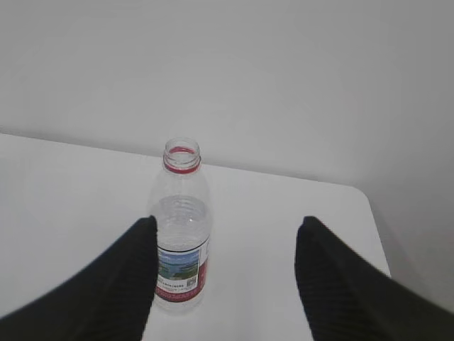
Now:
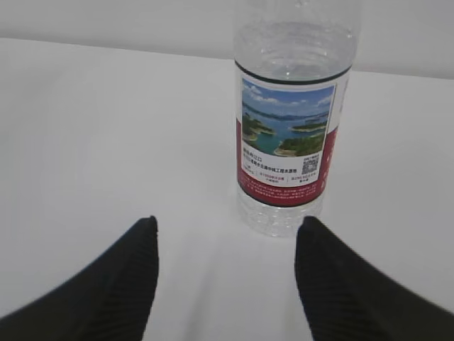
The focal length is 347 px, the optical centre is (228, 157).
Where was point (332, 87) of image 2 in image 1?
[198, 250]
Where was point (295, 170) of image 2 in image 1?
[182, 285]
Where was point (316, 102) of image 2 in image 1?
[190, 257]
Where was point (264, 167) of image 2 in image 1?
[167, 284]
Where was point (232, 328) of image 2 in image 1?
out of view
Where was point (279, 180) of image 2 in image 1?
[174, 290]
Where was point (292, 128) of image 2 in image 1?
[179, 269]
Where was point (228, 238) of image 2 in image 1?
hidden
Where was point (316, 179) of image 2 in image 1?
[195, 286]
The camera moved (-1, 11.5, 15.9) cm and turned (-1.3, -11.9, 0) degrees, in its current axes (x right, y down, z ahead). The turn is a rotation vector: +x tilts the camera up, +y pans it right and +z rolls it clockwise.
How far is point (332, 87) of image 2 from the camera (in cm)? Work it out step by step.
In image 1: (198, 250)
Lens distortion: small
Corrected for the turn = (198, 250) rotated by (1.3, 11.9, 0) degrees = (270, 242)
Shift in y = 242 − 87 = 155 px
Pixels from centre = 242 − 157 = 85 px
Depth = (focal length × move down − pixels from centre × move ahead) / shift = (347 × 11.5 − 85 × 15.9) / 155 = (3990.5 − 1351.5) / 155 = 2639 / 155 = 17.0 cm
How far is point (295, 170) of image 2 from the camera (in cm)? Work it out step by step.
In image 1: (182, 285)
Lens distortion: small
Corrected for the turn = (182, 285) rotated by (1.3, 11.9, 0) degrees = (254, 275)
Shift in y = 275 − 170 = 105 px
Pixels from centre = 275 − 157 = 118 px
Depth = (focal length × move down − pixels from centre × move ahead) / shift = (347 × 11.5 − 118 × 15.9) / 105 = (3990.5 − 1876.2) / 105 = 2114.3 / 105 = 20.1 cm
